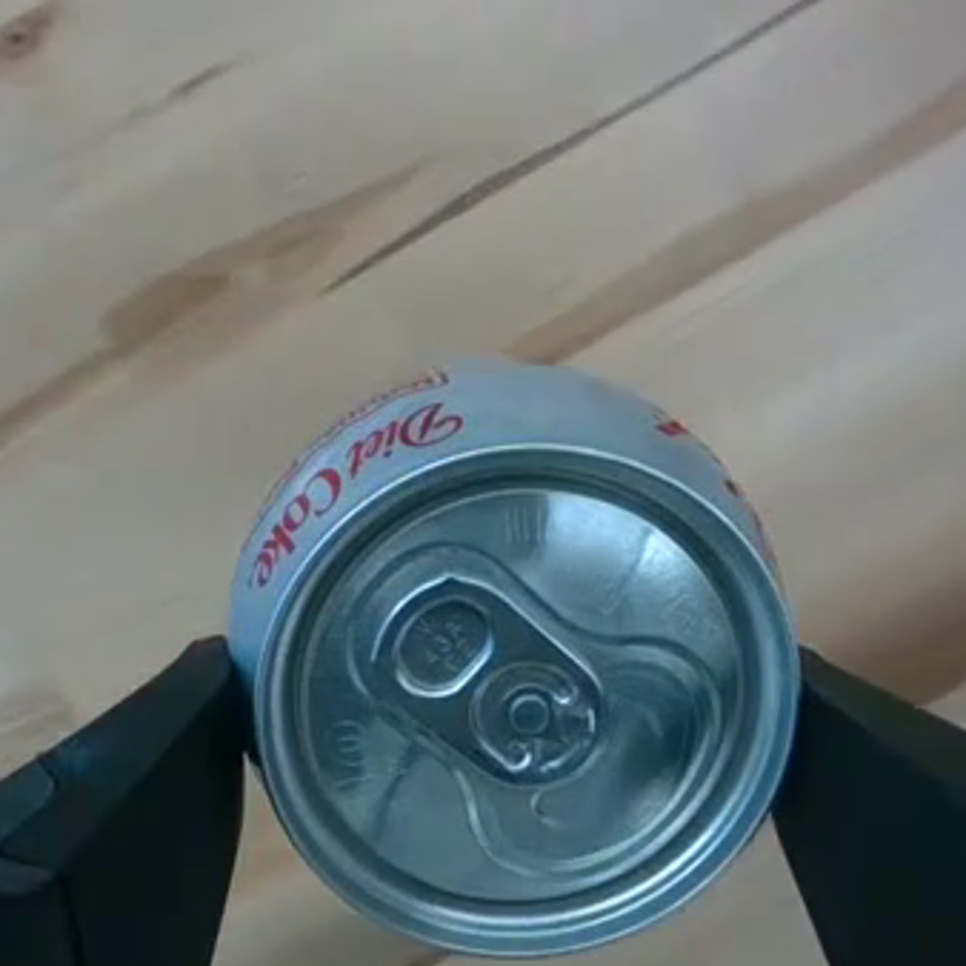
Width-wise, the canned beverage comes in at 5.3 centimeters.
